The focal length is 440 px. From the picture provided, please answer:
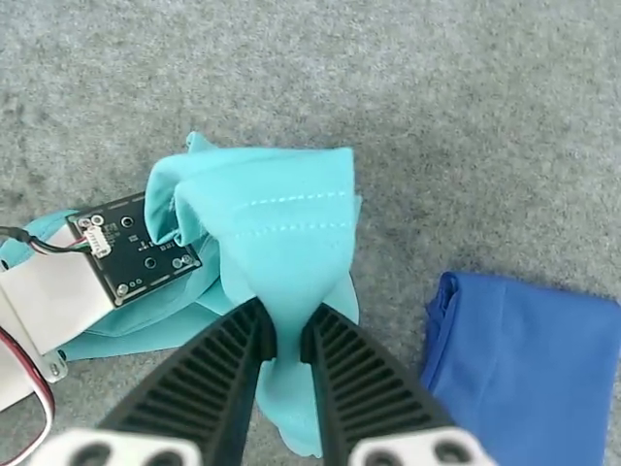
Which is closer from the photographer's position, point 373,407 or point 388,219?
point 373,407

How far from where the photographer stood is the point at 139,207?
178 millimetres

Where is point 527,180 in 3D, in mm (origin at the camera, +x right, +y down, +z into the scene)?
(154, -40, 325)

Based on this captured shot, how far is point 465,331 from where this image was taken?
10.65 inches

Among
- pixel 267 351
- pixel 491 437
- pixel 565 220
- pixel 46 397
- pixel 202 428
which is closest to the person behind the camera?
pixel 202 428

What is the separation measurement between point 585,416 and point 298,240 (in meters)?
0.290

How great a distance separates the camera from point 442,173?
0.316 m

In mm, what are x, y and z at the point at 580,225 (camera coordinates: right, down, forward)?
(196, -6, 330)

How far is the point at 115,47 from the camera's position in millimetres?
288

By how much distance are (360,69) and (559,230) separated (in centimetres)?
18.9

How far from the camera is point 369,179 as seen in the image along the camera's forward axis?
309 millimetres

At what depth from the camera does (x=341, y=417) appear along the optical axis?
0.285 feet

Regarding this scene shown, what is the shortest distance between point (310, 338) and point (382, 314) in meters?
0.194

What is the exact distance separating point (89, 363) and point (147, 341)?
53 mm

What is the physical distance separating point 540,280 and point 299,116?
0.699 feet

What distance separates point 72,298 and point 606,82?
0.385m

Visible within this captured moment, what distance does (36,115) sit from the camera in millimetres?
280

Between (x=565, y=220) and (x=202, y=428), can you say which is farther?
(x=565, y=220)

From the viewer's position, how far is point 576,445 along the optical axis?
0.301 meters

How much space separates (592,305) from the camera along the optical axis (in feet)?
1.016

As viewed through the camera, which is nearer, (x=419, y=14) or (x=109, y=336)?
(x=109, y=336)

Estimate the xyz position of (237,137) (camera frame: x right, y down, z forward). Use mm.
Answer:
(-56, -65, 297)

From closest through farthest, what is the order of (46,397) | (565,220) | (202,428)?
1. (202,428)
2. (46,397)
3. (565,220)
